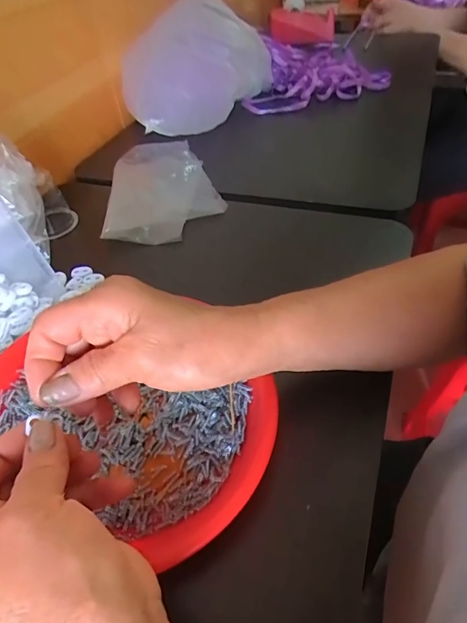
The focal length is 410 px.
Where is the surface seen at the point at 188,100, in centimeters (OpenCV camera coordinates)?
(-7.0, -32.8, 66.6)

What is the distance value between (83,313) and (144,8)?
0.54m

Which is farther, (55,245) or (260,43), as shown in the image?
(260,43)

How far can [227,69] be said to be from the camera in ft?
2.10

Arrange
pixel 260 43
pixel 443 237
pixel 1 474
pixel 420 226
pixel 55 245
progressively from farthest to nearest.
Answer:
pixel 443 237 > pixel 420 226 > pixel 260 43 > pixel 55 245 > pixel 1 474

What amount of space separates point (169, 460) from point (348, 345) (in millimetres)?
149

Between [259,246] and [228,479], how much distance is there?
14.25 inches

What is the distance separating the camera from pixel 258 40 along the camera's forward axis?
2.296 feet

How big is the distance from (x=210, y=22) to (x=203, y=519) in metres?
0.70

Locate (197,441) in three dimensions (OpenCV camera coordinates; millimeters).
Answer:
(-26, 95, 298)

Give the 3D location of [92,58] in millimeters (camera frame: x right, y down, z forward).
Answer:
(-214, -384, 658)

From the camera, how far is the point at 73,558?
0.16 m

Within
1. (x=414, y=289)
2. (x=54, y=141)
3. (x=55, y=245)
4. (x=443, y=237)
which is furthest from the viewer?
(x=443, y=237)

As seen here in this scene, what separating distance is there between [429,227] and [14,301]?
1.17 m

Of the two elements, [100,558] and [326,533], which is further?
[326,533]

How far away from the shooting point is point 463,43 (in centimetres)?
96.1

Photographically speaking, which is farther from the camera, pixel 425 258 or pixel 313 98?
pixel 313 98

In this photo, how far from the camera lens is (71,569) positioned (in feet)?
0.51

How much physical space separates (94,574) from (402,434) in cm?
101.6

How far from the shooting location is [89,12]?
59.5cm

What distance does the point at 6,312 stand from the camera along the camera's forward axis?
0.41m

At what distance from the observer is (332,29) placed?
0.92 metres

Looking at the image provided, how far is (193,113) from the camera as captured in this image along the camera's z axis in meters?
0.69
